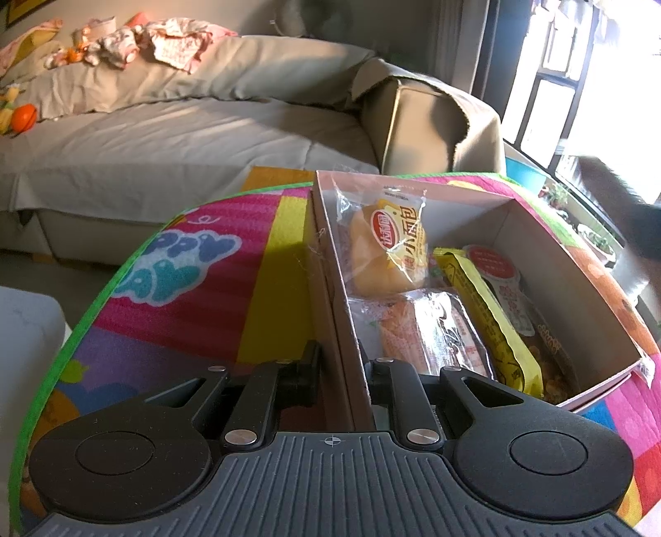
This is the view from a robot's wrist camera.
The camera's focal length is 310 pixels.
What's the z-distance of point x=361, y=204 from the camera? Round it. Write numbers in words. twenty centimetres
What's the z-distance of point x=80, y=315 from the camera? Round it. Write numbers in words. sixty-seven centimetres
What's the z-distance of point x=167, y=294 from the camera? Round it. Write numbers in words. nineteen centimetres
What's the z-distance of point x=126, y=254 from the camera? Round it. Write numbers in words. seventy-four centimetres
What's the z-distance of point x=491, y=301 from the camera? Round it. Write numbers in words. nineteen centimetres
What's the z-distance of point x=333, y=393 from the camera? Round it. Write numbers in words. eleven centimetres
